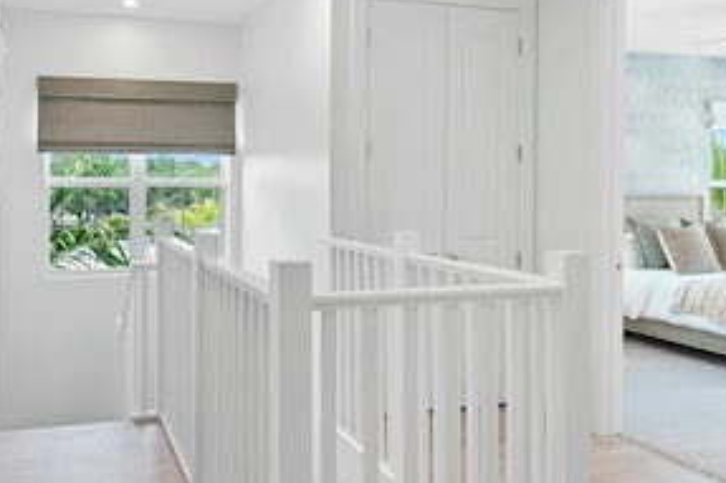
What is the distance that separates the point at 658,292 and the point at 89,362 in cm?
435

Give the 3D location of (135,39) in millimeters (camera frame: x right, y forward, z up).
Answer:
(-1670, 5291, 1481)

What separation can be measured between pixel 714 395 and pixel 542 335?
317 cm

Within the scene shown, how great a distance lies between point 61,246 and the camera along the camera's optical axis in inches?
212

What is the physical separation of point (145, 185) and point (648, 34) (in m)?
4.30

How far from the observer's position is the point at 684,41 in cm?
681

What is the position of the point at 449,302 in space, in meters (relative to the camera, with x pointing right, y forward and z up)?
(0.21, 2.06, -0.15)

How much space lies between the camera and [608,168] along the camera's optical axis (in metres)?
3.86

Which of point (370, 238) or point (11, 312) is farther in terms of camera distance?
point (11, 312)

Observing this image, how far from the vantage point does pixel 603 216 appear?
3869 millimetres

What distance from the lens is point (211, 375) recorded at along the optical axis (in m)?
2.66

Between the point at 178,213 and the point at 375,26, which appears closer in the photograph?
the point at 375,26

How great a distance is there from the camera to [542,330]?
7.16ft

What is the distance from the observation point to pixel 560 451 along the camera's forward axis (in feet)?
7.05

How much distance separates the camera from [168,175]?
5.71 m

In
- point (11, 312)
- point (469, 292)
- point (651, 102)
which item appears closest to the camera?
point (469, 292)

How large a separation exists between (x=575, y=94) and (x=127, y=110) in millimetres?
3051

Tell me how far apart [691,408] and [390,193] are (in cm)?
212

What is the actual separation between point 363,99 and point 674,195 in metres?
4.64

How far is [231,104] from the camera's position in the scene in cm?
556

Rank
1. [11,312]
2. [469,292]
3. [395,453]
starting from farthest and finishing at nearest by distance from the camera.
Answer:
[11,312], [395,453], [469,292]

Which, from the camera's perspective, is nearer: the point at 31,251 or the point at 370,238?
the point at 370,238

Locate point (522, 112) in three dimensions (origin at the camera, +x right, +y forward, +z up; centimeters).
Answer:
(85, 424, 72)
